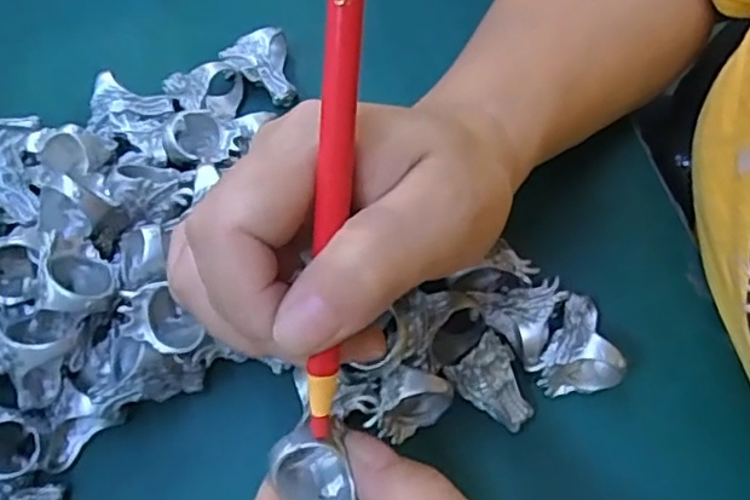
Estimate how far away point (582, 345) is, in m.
0.250
